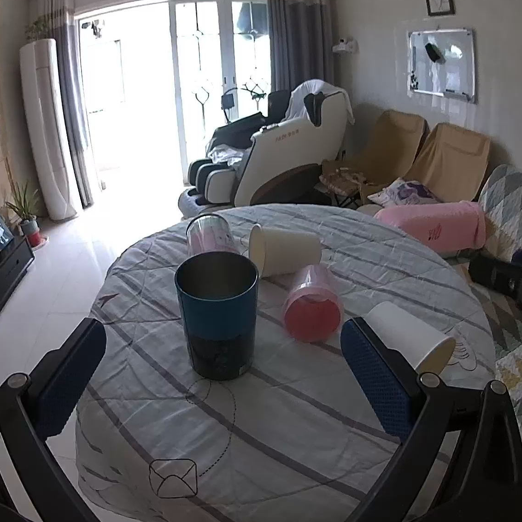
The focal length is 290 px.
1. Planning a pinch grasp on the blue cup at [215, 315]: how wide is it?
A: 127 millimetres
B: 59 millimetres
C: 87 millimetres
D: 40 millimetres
B: 59 millimetres
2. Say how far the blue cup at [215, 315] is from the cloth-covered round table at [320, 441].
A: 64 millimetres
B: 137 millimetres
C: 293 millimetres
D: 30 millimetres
B: 137 millimetres
